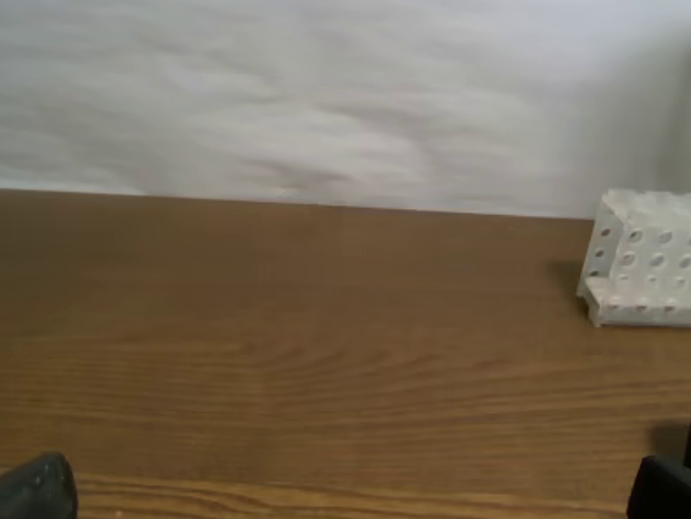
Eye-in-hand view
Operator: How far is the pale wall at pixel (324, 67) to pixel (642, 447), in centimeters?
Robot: My estimate is 44.0 centimeters.
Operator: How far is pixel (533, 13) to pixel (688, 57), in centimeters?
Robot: My estimate is 15.9 centimeters.
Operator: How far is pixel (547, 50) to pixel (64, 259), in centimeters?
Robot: My estimate is 49.8 centimeters.
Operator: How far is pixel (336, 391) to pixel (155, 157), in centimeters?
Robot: My estimate is 38.9 centimeters.
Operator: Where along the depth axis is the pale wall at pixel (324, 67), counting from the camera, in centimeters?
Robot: Roughly 58.1 centimeters.
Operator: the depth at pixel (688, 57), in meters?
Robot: I'd say 0.553 meters.
